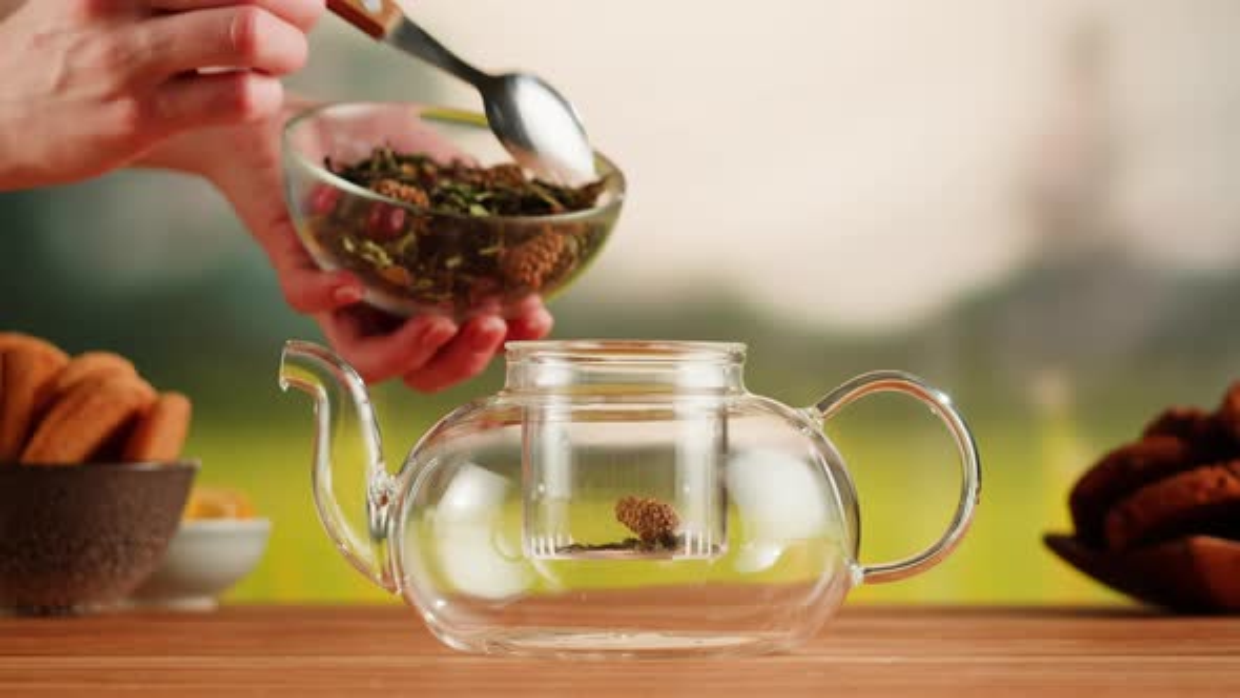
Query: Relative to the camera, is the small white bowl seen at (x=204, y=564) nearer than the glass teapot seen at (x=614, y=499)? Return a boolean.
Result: false
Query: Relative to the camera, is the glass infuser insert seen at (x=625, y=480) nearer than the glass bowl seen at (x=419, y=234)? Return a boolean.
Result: true
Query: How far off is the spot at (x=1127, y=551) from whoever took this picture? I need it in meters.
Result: around 1.010 m
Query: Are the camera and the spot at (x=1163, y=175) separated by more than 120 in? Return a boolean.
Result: false
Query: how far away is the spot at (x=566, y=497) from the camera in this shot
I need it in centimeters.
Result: around 77.6 cm
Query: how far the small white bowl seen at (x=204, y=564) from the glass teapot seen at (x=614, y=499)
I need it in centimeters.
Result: around 35.8 cm
